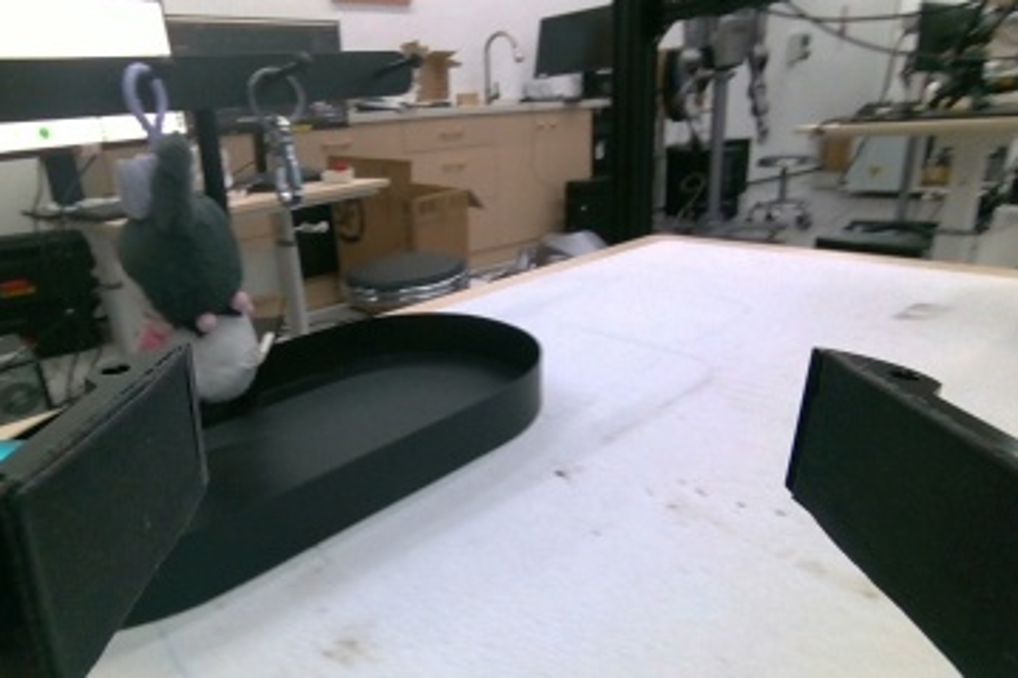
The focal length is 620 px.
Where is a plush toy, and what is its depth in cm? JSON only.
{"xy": [180, 256], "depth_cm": 28.7}
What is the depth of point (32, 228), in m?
2.71
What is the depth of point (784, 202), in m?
4.12
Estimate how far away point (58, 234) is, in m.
2.52
